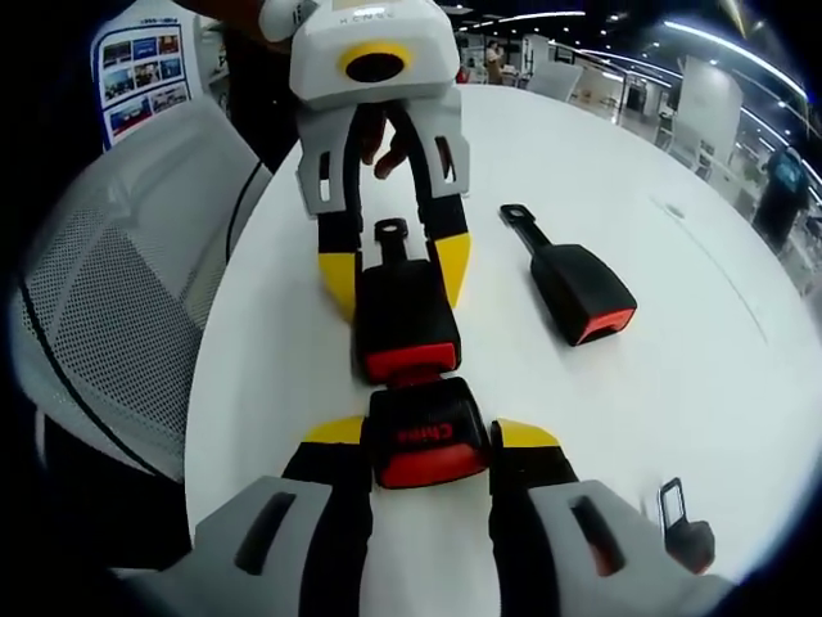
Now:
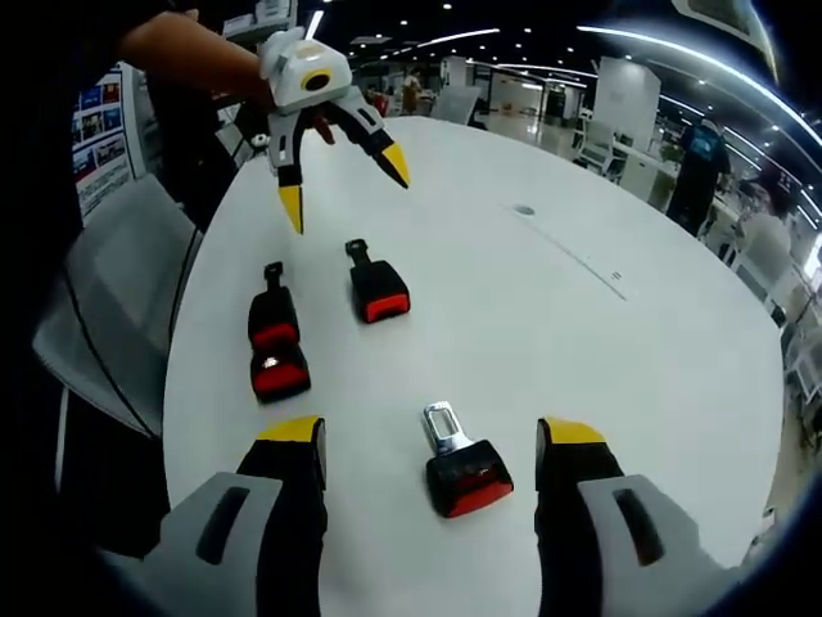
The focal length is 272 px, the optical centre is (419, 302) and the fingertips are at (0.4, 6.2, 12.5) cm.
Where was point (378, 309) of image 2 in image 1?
[598, 326]
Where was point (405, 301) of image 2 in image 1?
[625, 319]
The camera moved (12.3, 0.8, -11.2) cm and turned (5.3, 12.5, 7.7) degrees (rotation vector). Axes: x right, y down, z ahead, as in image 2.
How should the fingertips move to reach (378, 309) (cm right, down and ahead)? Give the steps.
Match in image 1: (598, 326)
Lens distortion: too large to triangulate
Depth ≈ 27.5 cm
Right of the camera = (x − centre x) × depth / focal length = (378 − 419) × 27.5 / 272 = -4.1 cm
Down from the camera = (y − centre y) × depth / focal length = (309 − 302) × 27.5 / 272 = 0.7 cm
Offset = (right, down, depth) − fingertips = (-4.1, 0.7, 27.5) − (0.4, 6.2, 12.5) = (-4.5, -5.5, 15.0) cm
Between the fingers? no
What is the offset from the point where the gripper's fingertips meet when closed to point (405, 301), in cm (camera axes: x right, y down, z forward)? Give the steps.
Match in image 1: (625, 319)
Lens distortion: too large to triangulate
Depth ≈ 28.2 cm
Right of the camera = (x − centre x) × depth / focal length = (405 − 419) × 28.2 / 272 = -1.5 cm
Down from the camera = (y − centre y) × depth / focal length = (301 − 302) × 28.2 / 272 = -0.1 cm
Offset = (right, down, depth) − fingertips = (-1.5, -0.1, 28.2) − (0.4, 6.2, 12.5) = (-1.9, -6.3, 15.7) cm
Between the fingers? no
